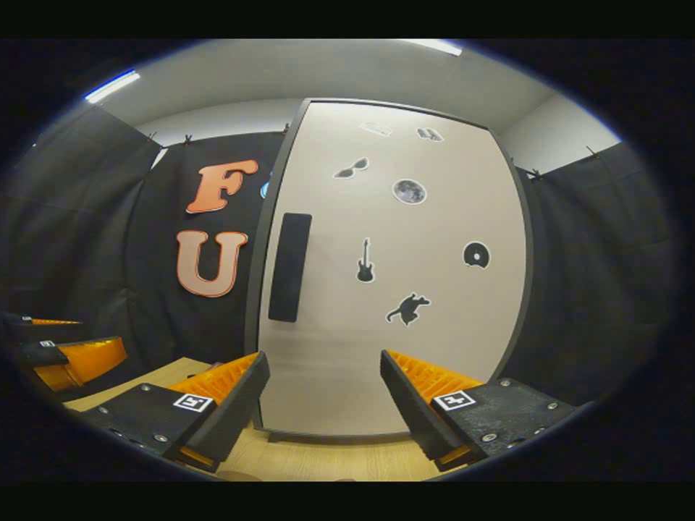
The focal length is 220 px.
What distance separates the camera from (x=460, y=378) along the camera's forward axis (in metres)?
0.089

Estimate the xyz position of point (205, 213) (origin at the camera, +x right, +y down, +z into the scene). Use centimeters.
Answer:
(-58.5, -24.0, 75.5)

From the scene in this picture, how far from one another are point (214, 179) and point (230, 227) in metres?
0.272

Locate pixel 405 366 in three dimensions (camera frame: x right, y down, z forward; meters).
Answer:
(0.038, 0.073, 0.118)

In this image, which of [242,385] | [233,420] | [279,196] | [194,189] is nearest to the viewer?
[233,420]

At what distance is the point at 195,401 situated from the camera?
53 millimetres

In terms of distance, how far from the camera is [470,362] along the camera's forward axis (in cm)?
29.9

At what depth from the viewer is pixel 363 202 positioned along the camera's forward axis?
31.6cm

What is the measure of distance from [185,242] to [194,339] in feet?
1.648

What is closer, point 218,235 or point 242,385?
point 242,385

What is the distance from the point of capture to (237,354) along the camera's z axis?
0.808 metres

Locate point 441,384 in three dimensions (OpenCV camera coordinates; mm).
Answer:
(52, 70, 86)

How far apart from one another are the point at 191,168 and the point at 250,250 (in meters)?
0.571

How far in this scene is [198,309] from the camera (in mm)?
752

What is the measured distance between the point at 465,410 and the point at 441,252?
0.293 metres

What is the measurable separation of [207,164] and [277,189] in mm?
767

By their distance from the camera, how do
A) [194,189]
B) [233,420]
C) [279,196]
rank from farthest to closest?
[194,189], [279,196], [233,420]

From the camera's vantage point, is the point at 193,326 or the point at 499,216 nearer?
the point at 499,216

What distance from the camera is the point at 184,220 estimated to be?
2.410 feet

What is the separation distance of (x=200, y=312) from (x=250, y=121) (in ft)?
3.540

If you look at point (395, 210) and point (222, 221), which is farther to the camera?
point (222, 221)

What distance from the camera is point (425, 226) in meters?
0.318

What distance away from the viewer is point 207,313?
0.760m
